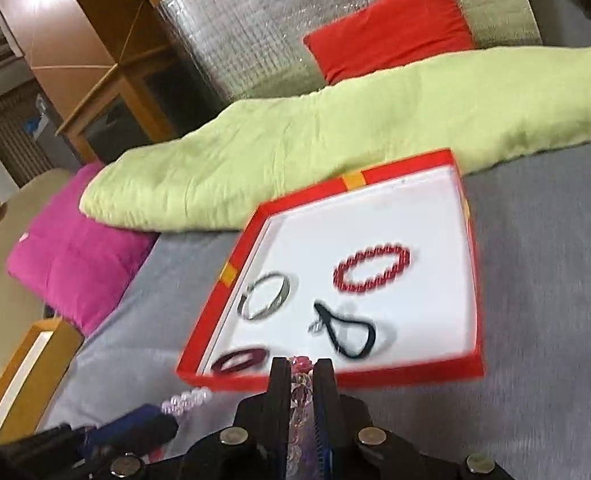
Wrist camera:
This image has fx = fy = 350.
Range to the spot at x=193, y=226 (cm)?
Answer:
Depth: 53.1 cm.
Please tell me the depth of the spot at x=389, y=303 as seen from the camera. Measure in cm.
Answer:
It's roughly 26.7 cm from the lens.
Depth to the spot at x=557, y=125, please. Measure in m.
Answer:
Looks like 0.294 m.
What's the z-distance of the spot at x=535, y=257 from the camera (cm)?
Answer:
I'd estimate 23.1 cm.
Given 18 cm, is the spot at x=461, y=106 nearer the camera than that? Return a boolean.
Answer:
False
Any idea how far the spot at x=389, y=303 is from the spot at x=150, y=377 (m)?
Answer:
About 0.276 m.
